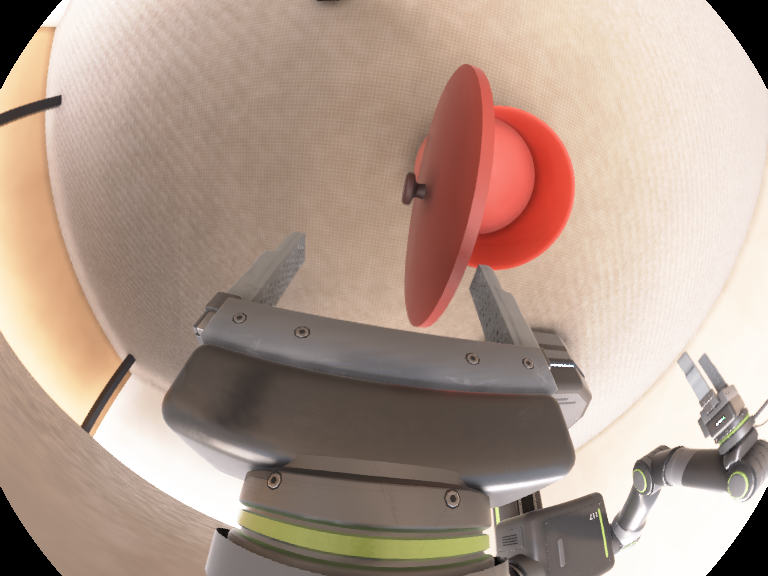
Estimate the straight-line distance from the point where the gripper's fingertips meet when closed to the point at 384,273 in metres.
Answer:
0.531

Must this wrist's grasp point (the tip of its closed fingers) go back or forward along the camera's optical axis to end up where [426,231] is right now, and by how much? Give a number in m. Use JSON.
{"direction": "forward", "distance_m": 0.080}

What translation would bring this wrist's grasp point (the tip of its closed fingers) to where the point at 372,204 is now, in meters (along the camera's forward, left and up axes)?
(0.427, 0.031, 0.179)

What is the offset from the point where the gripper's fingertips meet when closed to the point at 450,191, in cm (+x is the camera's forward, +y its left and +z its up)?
(0.9, -4.3, 5.1)

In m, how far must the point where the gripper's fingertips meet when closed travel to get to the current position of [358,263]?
0.526

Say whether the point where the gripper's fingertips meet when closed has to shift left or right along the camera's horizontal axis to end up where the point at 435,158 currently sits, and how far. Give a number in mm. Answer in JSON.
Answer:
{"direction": "right", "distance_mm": 49}

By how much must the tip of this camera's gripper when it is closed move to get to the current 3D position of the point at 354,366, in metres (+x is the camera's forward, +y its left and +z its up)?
(-0.098, 0.012, -0.037)

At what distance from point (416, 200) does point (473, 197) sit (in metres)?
0.235

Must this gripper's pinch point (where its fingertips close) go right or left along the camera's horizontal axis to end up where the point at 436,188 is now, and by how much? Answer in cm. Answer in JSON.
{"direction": "right", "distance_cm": 4.3}

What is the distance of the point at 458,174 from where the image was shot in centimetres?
15.6

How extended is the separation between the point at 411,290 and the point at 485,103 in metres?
0.200

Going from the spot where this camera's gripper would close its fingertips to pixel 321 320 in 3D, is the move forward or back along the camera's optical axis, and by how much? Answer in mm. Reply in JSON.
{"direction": "back", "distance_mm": 87}

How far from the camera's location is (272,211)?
2.000 ft

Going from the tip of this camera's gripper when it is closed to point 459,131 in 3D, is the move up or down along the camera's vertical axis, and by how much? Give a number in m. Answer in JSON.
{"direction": "up", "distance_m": 0.097}

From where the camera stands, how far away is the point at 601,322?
2.438ft

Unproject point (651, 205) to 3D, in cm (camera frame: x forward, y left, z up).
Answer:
(47.7, -84.2, 26.0)

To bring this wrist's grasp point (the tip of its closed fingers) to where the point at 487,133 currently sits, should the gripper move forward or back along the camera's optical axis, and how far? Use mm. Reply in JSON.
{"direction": "back", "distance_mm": 40}

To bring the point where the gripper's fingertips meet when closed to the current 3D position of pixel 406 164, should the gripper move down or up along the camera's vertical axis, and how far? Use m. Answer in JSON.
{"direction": "up", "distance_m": 0.256}

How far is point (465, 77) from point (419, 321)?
0.689ft

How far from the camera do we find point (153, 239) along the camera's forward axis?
0.668 m
